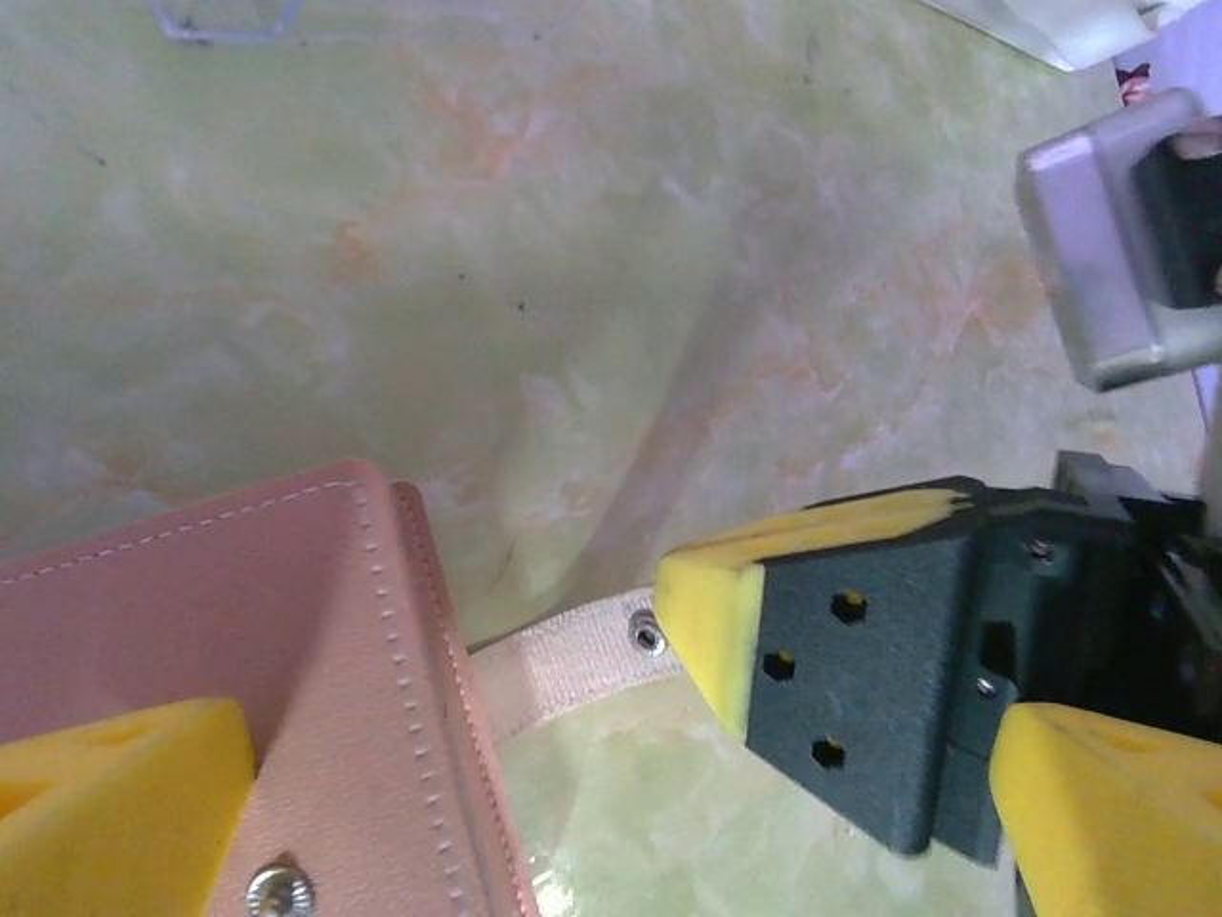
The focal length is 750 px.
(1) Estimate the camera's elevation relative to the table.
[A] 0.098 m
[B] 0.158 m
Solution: B
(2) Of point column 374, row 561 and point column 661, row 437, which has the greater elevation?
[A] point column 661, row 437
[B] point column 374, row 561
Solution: B
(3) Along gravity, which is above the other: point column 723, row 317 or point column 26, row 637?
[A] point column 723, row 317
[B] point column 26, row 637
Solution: B
